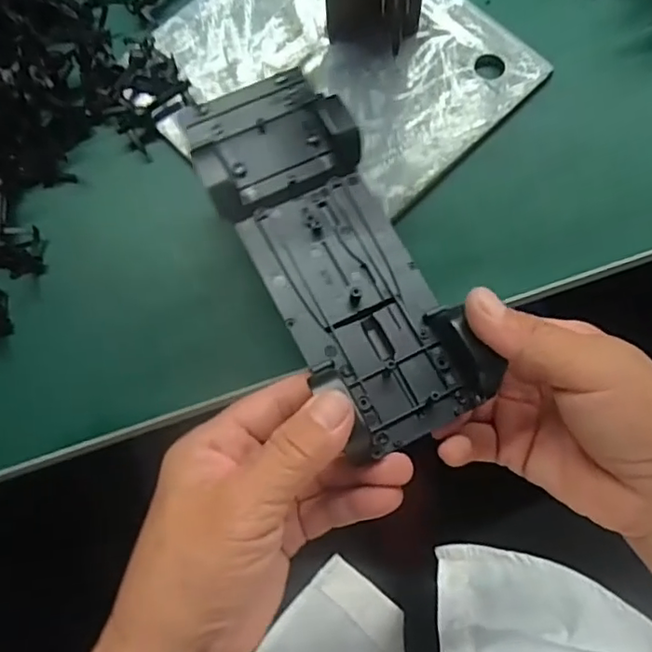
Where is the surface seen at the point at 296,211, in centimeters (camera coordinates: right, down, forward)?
(-1.4, -5.6, 28.9)

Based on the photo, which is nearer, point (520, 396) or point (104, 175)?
point (520, 396)

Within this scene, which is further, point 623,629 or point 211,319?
point 623,629

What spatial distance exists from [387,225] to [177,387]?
14.7cm

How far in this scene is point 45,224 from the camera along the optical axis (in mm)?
350

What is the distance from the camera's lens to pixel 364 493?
0.831 feet

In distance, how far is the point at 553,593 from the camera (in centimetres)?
44.4

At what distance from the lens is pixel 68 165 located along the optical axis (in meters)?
0.358

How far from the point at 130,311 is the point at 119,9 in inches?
7.87

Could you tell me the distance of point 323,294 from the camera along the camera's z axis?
27.3cm

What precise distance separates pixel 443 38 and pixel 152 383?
0.885ft

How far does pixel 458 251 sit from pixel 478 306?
108 mm

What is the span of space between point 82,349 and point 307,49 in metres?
0.226

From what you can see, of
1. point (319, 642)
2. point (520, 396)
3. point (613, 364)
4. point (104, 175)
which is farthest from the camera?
point (319, 642)

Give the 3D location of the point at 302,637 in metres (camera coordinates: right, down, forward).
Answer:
(-0.017, 0.222, 0.421)

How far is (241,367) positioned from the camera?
33.9 centimetres

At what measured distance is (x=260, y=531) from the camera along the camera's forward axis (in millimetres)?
211

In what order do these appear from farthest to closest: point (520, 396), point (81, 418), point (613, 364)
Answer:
1. point (81, 418)
2. point (520, 396)
3. point (613, 364)

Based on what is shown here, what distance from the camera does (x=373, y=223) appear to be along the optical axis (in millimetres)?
288

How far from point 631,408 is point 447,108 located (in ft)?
0.684

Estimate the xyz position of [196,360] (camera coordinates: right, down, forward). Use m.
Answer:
(-0.073, 0.020, 0.335)

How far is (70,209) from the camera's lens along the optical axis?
35.4 centimetres

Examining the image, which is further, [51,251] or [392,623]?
[392,623]
